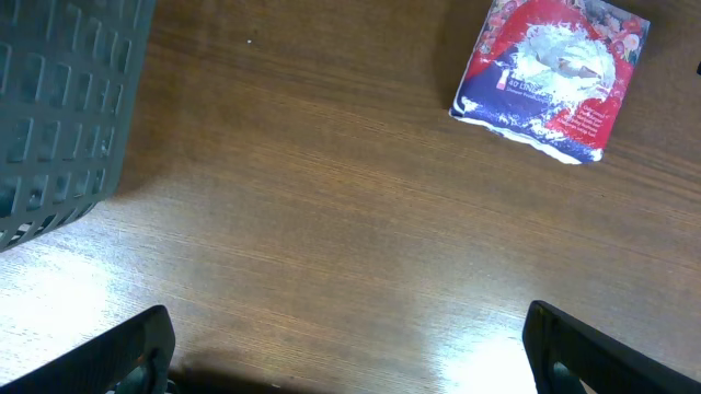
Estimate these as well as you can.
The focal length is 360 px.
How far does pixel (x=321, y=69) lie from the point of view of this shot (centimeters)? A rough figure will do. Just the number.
35
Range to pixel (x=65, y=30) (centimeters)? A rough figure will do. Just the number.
23
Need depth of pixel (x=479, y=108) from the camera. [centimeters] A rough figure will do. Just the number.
31
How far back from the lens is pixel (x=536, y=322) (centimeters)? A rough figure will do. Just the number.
9
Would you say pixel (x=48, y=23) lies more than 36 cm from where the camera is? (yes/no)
no
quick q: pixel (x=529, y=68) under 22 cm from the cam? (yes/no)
no
